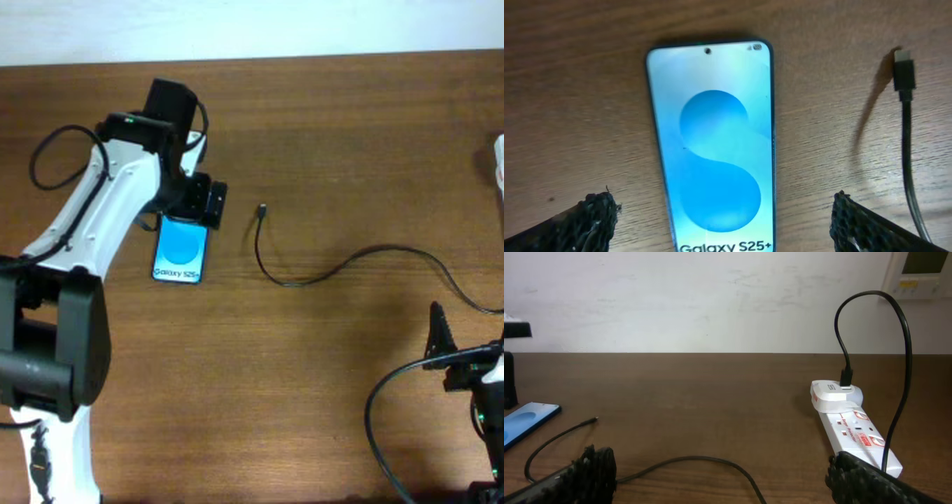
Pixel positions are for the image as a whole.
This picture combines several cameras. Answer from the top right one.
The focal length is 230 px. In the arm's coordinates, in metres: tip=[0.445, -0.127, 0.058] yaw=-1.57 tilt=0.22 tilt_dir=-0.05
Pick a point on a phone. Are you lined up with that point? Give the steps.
Phone: at (711, 140)
Where the gripper would land: (726, 158)
Error right in the picture ≈ -0.009 m
Error up in the picture ≈ 0.012 m
Picture right, in the arm's axes = (cos(yaw), sin(yaw)) = (cos(-1.57), sin(-1.57)) = (0.001, -1.000)
Picture up, in the arm's axes = (-sin(yaw), cos(yaw)) = (1.000, 0.001)
Move = error right · picture right + error up · picture up = -0.009 · (0.001, -1.000) + 0.012 · (1.000, 0.001) = (0.012, 0.009) m
Goal = tip + move = (0.445, -0.127) + (0.012, 0.009) = (0.457, -0.118) m
Distance to move = √(0.012² + 0.009²) = 0.015 m
Lined up (within 0.02 m)? 0.015 < 0.02, so yes
